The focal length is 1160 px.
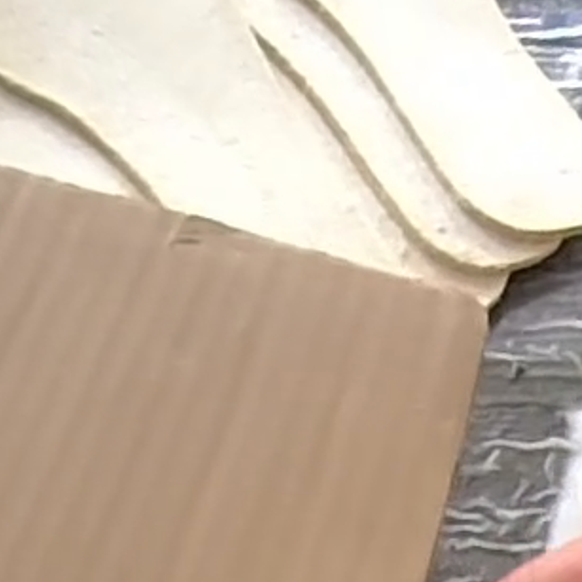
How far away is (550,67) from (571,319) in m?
0.122

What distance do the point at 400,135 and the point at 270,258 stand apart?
15.2cm

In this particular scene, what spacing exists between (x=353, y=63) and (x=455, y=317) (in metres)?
0.192

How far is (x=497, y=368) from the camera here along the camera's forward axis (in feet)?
1.274

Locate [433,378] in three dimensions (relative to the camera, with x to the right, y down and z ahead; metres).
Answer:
(0.034, 0.021, 0.279)

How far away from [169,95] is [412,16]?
0.109 m

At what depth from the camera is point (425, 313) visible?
0.940 feet

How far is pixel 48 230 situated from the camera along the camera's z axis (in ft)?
0.968

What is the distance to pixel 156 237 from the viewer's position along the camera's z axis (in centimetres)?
29.4

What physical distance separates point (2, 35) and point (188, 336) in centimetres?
19.7

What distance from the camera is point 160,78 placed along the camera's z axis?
1.409ft

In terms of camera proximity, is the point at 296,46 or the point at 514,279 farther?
the point at 296,46

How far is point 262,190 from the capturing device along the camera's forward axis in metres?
0.412

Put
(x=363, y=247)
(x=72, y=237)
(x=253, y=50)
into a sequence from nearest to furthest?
(x=72, y=237)
(x=363, y=247)
(x=253, y=50)

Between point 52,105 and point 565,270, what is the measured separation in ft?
0.624

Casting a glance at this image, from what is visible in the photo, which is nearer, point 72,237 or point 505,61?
point 72,237

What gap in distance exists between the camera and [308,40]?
455mm

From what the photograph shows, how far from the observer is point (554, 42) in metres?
0.479

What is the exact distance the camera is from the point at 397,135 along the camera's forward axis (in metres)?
0.429

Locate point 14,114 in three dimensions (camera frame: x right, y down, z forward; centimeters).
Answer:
(-9.6, -6.1, 41.5)

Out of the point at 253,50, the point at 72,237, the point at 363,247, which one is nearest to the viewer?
the point at 72,237

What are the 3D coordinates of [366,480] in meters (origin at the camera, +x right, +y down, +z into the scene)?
(0.018, 0.044, 0.265)
